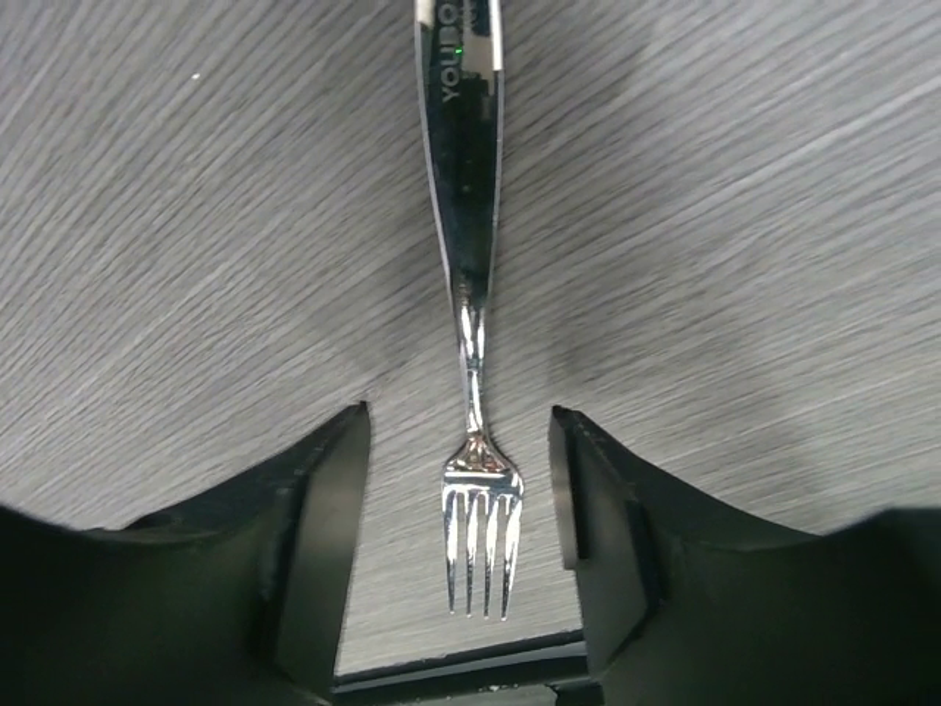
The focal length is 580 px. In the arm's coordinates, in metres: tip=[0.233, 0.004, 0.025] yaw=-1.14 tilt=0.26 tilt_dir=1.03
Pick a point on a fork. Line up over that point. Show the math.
Fork: pixel (459, 40)
Where the gripper would land: (470, 385)
Error right in the picture ≈ -0.002 m
Error up in the picture ≈ 0.087 m
Picture right, in the arm's axes = (cos(yaw), sin(yaw)) = (cos(-1.14), sin(-1.14)) = (0.418, -0.909)
Picture up, in the arm's axes = (-sin(yaw), cos(yaw)) = (0.909, 0.418)
Move = error right · picture right + error up · picture up = -0.002 · (0.418, -0.909) + 0.087 · (0.909, 0.418) = (0.078, 0.038) m
Target = tip + move = (0.233, 0.004) + (0.078, 0.038) = (0.311, 0.042) m
Distance to move = √(0.078² + 0.038²) = 0.087 m
Lined up to begin with (within 0.02 m)? 0.087 ≥ 0.02, so no
